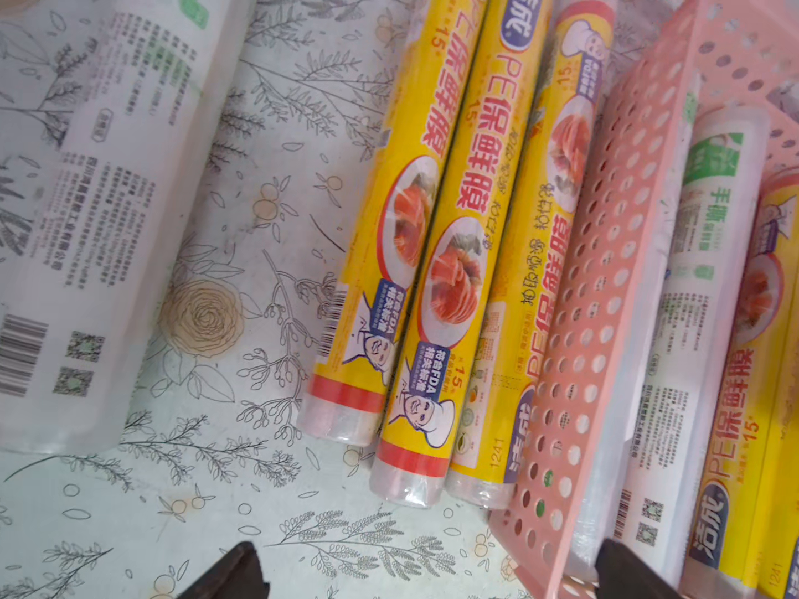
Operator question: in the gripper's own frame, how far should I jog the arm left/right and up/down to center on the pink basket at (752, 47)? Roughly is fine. 19 cm to the right; 14 cm up.
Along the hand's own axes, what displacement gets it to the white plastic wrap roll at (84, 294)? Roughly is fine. 14 cm to the left; 4 cm up; 7 cm forward.
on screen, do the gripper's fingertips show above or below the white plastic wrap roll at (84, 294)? Below.
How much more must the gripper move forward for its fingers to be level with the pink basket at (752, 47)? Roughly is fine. Around 21 cm.
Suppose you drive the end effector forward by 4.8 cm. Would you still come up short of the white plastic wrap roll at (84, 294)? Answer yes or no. Yes.
